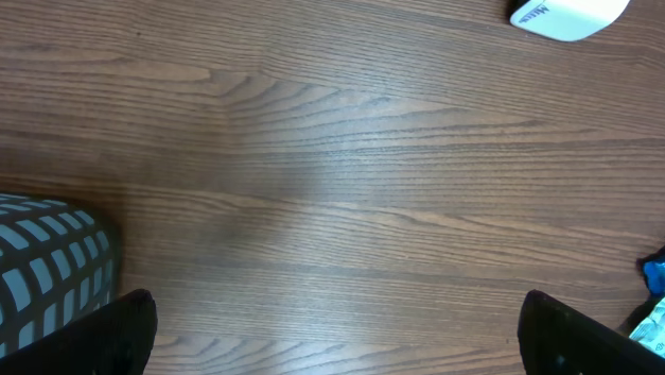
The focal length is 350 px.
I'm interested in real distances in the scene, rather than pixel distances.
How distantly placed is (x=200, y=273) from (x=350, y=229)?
0.168 metres

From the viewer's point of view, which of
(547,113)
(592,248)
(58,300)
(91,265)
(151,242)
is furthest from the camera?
(592,248)

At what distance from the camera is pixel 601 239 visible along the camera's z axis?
1.402 ft

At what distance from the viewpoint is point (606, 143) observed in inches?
16.20

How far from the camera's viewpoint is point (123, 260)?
1.169 ft

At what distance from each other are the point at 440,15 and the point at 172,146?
0.313 m

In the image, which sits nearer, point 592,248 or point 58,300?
point 58,300

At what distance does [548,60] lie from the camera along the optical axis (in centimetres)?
38.9

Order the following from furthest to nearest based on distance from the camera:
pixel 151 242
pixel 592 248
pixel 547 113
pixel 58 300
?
1. pixel 592 248
2. pixel 547 113
3. pixel 151 242
4. pixel 58 300

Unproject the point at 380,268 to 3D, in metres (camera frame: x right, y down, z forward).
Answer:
(0.054, 0.092, 0.393)

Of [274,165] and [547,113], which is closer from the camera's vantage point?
[274,165]

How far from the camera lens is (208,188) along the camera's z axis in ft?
1.173

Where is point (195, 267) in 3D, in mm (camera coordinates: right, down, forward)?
(-146, 85, 366)

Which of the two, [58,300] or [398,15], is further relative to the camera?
[398,15]

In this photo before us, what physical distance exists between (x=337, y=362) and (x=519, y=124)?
347 millimetres

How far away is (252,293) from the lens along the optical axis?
0.377 metres

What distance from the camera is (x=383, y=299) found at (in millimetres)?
398

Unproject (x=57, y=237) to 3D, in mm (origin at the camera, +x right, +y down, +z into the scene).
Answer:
(-197, 36, 245)

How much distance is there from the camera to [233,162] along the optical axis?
35.7cm

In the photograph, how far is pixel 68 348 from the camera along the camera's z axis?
6.9 cm

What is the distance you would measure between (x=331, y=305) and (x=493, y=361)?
0.733ft

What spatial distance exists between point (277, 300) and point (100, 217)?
19.7 centimetres

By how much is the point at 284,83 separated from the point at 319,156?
0.083 metres
